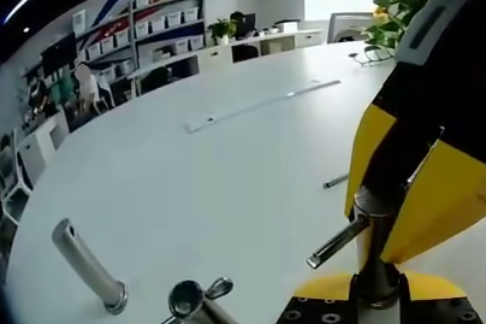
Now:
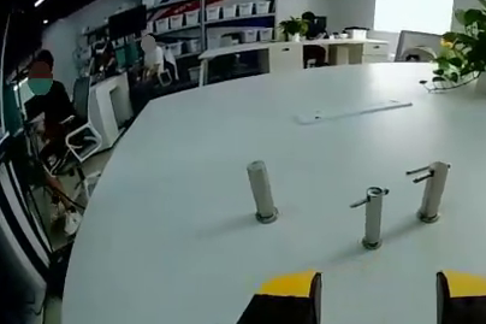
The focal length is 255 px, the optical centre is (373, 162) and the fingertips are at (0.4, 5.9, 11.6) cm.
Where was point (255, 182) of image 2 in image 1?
[69, 255]
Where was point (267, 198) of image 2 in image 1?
[99, 275]
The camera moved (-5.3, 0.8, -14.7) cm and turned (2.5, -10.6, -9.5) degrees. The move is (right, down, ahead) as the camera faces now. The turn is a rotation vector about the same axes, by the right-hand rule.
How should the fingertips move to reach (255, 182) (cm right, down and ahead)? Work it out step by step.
Same point in image 1: (69, 255)
Lens distortion: too large to triangulate
Depth by eye ~ 22.7 cm
Right of the camera ~ -11.4 cm
Down from the camera ~ 1.9 cm
Offset = (right, down, depth) - fingertips = (-11.4, 1.9, 22.7) - (0.4, 5.9, 11.6) = (-11.8, -4.0, 11.1) cm
Between the fingers? no
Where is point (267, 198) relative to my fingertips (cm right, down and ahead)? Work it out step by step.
Same point in image 1: (99, 275)
Lens distortion: too large to triangulate
Depth by eye ~ 24.2 cm
Right of the camera ~ -10.8 cm
Down from the camera ~ 3.7 cm
Offset = (right, down, depth) - fingertips = (-10.8, 3.7, 24.2) - (0.4, 5.9, 11.6) = (-11.2, -2.2, 12.6) cm
Between the fingers? no
